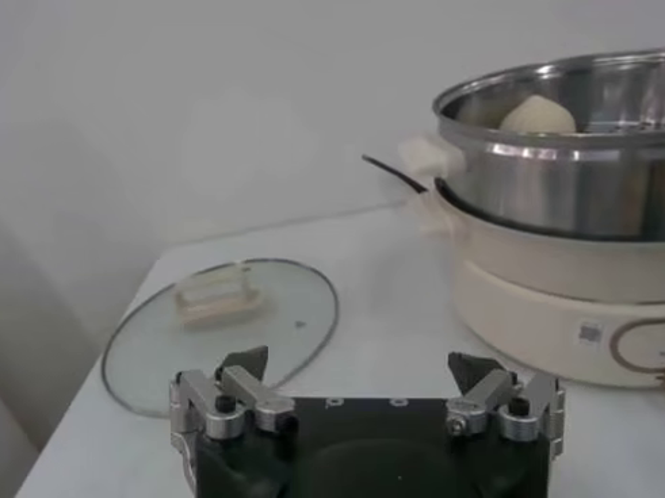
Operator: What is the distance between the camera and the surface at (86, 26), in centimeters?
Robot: 59.3 centimeters
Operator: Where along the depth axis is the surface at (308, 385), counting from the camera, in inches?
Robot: 16.8 inches
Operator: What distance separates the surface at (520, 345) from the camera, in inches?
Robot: 15.1 inches
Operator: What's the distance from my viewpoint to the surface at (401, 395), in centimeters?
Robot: 39.6 centimeters
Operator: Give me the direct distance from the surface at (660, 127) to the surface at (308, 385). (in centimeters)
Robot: 44.6 centimeters
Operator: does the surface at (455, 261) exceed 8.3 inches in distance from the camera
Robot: Yes
